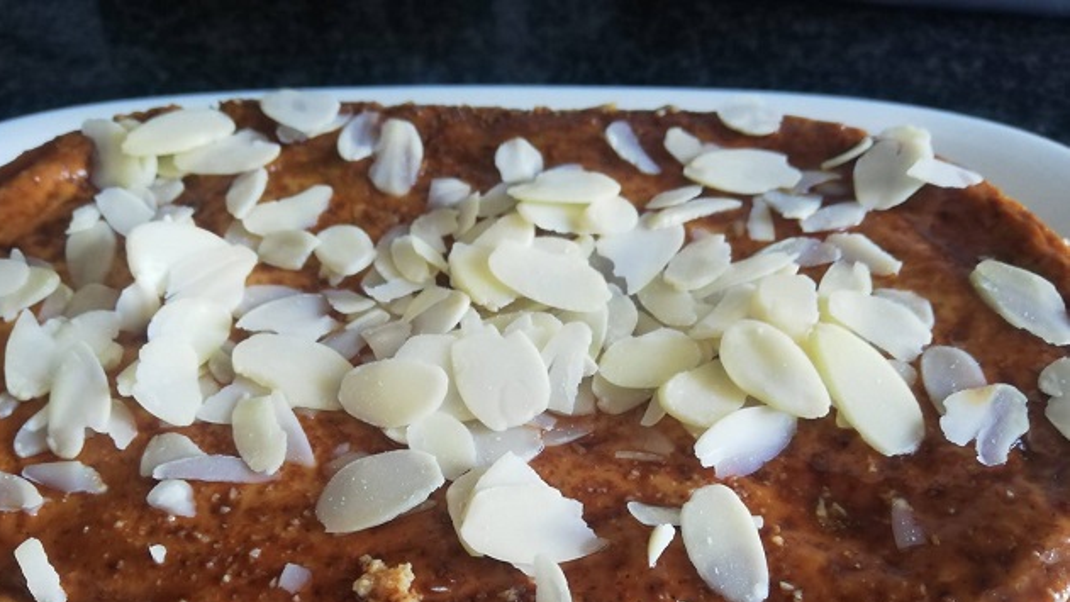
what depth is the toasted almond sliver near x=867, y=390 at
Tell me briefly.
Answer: The toasted almond sliver near x=867, y=390 sits 260mm from the camera.
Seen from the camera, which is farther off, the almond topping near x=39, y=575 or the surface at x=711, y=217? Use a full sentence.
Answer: Of the two, the almond topping near x=39, y=575 and the surface at x=711, y=217, the farther is the surface at x=711, y=217.
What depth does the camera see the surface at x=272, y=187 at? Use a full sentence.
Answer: Seen from the camera, the surface at x=272, y=187 lies at a depth of 307mm.
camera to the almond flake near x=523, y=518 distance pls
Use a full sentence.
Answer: From the viewpoint of this photo, the almond flake near x=523, y=518 is 245mm away.
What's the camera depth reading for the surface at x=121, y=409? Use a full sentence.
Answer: The camera sees the surface at x=121, y=409 at a depth of 266mm.
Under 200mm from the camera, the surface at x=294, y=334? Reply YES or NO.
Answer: NO.
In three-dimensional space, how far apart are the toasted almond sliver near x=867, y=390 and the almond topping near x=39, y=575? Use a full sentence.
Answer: In the real scene, the toasted almond sliver near x=867, y=390 and the almond topping near x=39, y=575 are separated by 113mm, point to point.
